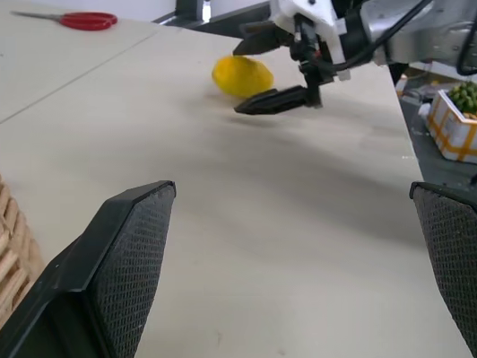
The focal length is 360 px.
Tell me how long the yellow lemon near (x=239, y=76) is, end to end.
Tip to tip, the yellow lemon near (x=239, y=76) measures about 66 mm.
the yellow lemon near (x=239, y=76), width
In reality, the yellow lemon near (x=239, y=76) is 42 mm wide.
In terms of depth, which comes first from the camera: the basket near (x=8, y=265) or the yellow lemon near (x=239, y=76)?
Of the basket near (x=8, y=265) and the yellow lemon near (x=239, y=76), the shallower in depth is the basket.
